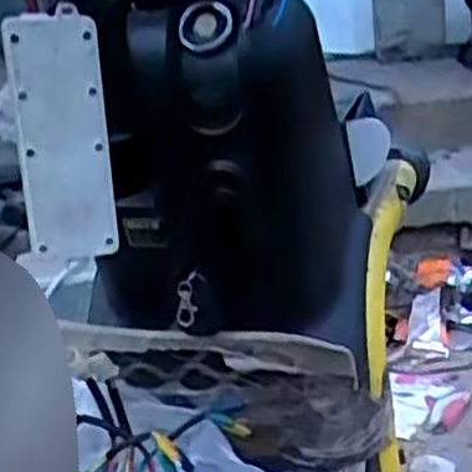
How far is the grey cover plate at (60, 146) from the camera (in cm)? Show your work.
Edges: (47, 14), (77, 259)
Real span ≈ 16.8 cm
Span in pixels = √((77 - 47)² + (259 - 14)²) = 247 px
Focal length ≈ 920 px
Distance from the camera = focal length × real span / span in pixels = 920 × 16.8 / 247 = 62.6 cm
